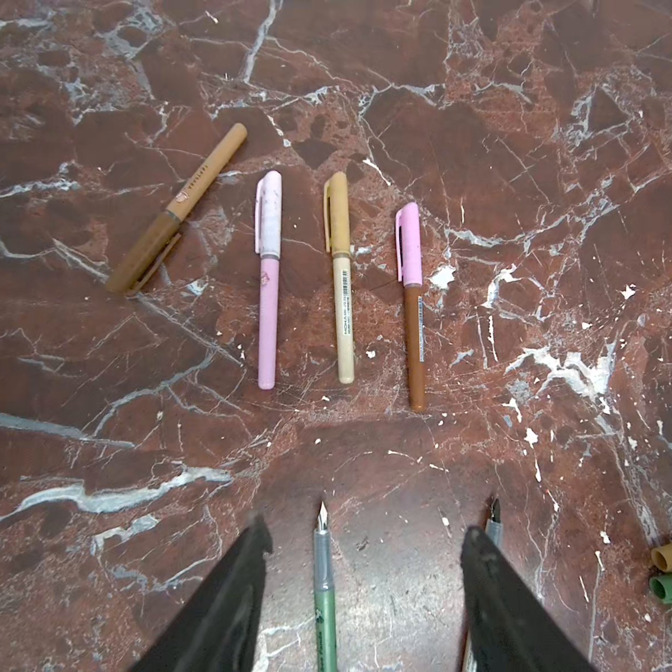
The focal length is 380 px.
Query: To keep the pink pen at x=270, y=187 from colliding with the brown pen at x=143, y=260, which sideways direction in the image should it not be moved, left or right?
[a] left
[b] right
Result: a
Query: If the image were flipped horizontally, which would be further left, the brown pen at x=143, y=260 or the pink pen at x=270, y=187?
[a] the pink pen
[b] the brown pen
Result: a
